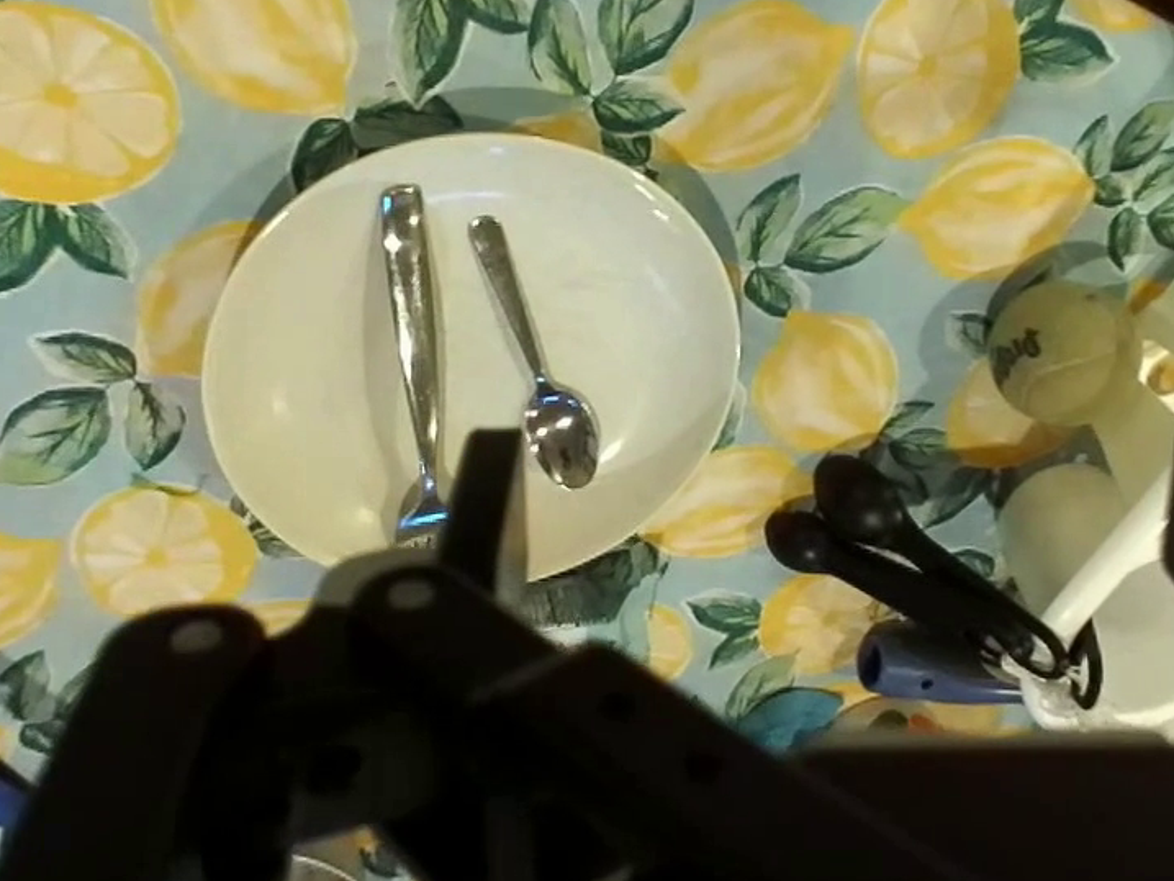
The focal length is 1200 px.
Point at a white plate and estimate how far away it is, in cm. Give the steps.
Pixel: (624, 277)
Edge pixels: (209, 333), (736, 371)
Span in pixels = sqrt((736 - 209)^2 + (371 - 333)^2) = 528 px
Actual span ≈ 21.4 cm
Depth = focal length * actual span / span in pixels = 1200 * 21.4 / 528 = 48.6 cm
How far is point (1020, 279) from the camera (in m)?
0.57
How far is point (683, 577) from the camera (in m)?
0.61
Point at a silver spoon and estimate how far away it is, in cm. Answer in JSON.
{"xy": [559, 424], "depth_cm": 51.7}
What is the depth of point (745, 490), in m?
0.59
